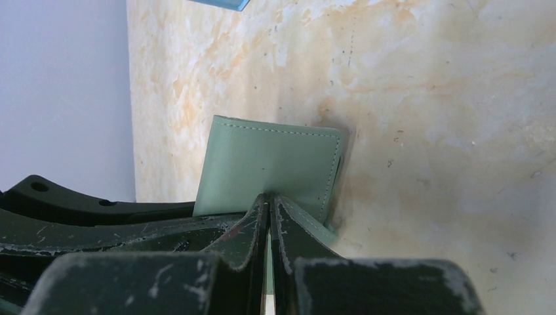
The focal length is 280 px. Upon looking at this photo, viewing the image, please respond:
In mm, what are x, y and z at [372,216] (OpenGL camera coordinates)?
(47, -29, -142)

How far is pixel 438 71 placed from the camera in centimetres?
11.2

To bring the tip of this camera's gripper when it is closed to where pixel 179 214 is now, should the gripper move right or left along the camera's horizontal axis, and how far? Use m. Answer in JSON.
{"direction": "left", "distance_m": 0.051}

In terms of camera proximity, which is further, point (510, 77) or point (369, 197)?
point (369, 197)

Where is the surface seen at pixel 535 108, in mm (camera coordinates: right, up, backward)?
(82, 16, -89)

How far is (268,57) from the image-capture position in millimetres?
203

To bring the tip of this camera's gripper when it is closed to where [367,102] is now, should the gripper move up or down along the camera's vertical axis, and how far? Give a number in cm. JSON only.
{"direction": "up", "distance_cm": 4.8}

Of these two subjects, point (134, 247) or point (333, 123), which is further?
point (333, 123)

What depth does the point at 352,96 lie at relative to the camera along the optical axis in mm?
146

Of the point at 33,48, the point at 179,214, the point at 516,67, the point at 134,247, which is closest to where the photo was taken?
the point at 516,67

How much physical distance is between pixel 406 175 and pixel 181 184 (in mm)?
316

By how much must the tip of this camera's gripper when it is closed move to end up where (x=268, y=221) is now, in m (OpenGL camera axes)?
(0.000, -0.004, 0.038)

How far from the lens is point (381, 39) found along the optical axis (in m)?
0.131

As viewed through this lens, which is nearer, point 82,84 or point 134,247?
point 134,247

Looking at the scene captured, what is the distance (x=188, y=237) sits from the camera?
142mm

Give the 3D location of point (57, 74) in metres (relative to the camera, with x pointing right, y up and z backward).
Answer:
(-0.453, 0.174, -0.575)

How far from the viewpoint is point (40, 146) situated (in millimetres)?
574

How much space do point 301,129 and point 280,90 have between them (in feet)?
0.205

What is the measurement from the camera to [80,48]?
0.591 m

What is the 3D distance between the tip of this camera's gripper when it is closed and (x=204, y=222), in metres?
0.036

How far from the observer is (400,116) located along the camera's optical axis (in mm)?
126

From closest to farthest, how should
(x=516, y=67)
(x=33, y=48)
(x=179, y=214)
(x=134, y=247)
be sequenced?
1. (x=516, y=67)
2. (x=134, y=247)
3. (x=179, y=214)
4. (x=33, y=48)

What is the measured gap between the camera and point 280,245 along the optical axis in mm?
82

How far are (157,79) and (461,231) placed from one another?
45.1cm

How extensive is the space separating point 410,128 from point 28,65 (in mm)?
713

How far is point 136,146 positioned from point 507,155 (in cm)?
64.8

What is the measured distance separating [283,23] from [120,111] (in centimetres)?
58.9
